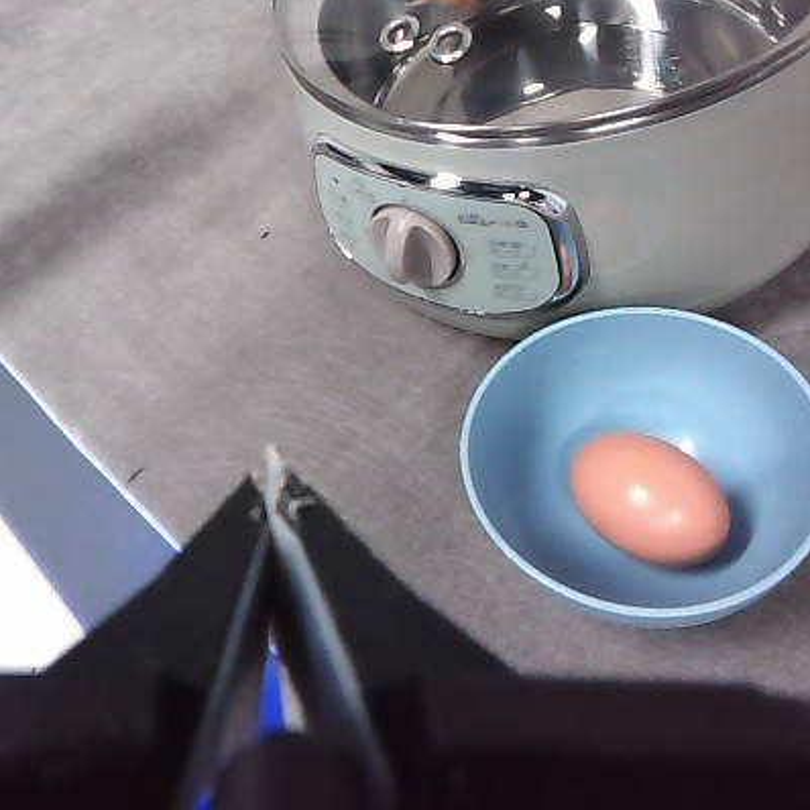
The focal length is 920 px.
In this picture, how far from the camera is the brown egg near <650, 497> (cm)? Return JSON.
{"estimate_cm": 32.9}
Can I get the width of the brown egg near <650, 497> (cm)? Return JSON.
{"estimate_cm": 4.2}
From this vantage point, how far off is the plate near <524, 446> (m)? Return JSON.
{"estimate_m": 0.368}
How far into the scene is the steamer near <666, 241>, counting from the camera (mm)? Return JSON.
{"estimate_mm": 340}
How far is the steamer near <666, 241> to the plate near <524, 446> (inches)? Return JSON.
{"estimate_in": 3.8}
